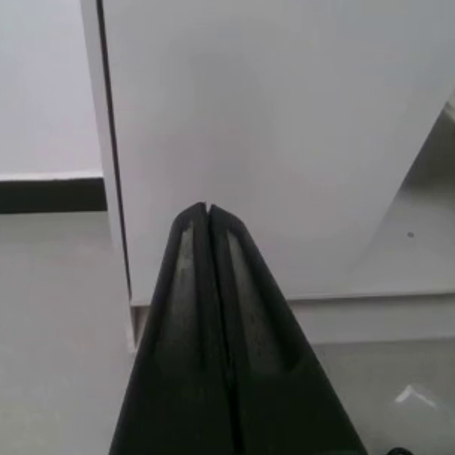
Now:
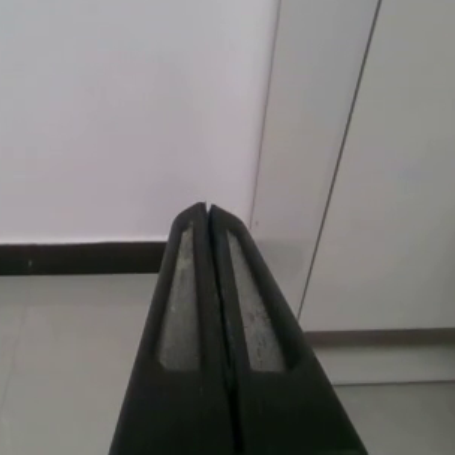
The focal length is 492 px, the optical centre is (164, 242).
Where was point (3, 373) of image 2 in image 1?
out of view
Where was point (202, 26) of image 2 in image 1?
out of view
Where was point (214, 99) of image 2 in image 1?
[39, 10]
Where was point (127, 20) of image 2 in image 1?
out of view
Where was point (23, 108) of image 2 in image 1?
out of view
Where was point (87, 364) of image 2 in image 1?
out of view
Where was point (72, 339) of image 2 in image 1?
out of view
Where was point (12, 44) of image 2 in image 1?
out of view
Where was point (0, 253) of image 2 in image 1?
out of view
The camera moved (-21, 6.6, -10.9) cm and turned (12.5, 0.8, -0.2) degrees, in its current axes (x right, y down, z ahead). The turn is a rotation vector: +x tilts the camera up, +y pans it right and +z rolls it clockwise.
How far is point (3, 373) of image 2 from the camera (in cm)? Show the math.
Match in image 1: out of view, so can't triangulate
Estimated depth ≈ 70.5 cm
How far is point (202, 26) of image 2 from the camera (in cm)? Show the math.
Match in image 1: out of view, so can't triangulate
Estimated depth ≈ 61.7 cm
